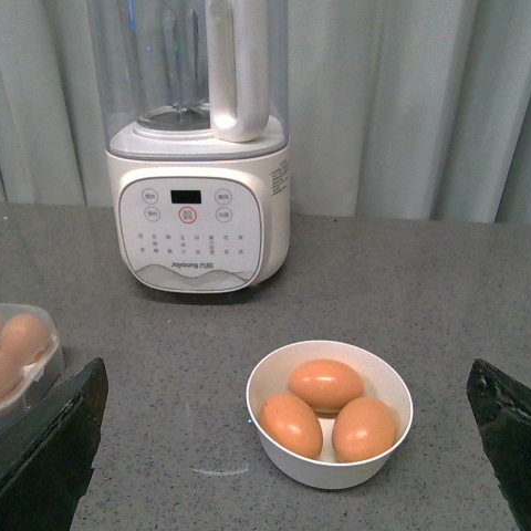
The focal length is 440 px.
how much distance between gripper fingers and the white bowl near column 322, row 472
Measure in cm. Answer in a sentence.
The white bowl near column 322, row 472 sits 21.8 centimetres from the gripper's fingertips.
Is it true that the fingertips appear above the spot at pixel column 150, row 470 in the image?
Yes.
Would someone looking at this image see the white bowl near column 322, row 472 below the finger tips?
Yes.
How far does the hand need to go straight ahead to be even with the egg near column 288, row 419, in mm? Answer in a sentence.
For the fingertips to be even with the egg near column 288, row 419, the arm must advance 140 millimetres.
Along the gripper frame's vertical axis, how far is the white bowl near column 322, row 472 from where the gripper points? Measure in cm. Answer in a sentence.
For the arm to point straight at the white bowl near column 322, row 472, its up/down shift in gripper coordinates is 18.6 centimetres down.
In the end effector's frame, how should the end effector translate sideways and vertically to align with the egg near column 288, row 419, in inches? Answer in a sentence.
To line the gripper up with the egg near column 288, row 419 in its own frame, it should move 0.9 inches to the right and 6.9 inches down.
